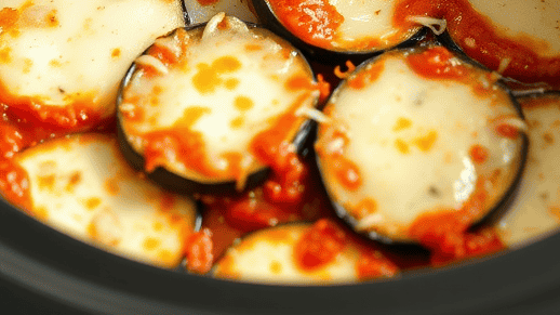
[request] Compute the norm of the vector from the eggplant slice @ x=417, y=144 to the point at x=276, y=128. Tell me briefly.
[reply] Approximately 54 mm.
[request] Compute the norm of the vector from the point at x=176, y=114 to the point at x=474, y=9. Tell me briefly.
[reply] Approximately 139 mm.
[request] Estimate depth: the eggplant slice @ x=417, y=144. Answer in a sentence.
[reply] It's 631 mm away.
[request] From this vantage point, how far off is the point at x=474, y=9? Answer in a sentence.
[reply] The camera is 715 mm from the point at x=474, y=9.
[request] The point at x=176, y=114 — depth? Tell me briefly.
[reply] Approximately 650 mm.
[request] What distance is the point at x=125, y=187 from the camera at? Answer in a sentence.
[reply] I'd say 646 mm.
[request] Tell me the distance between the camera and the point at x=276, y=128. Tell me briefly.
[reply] 646 mm from the camera.
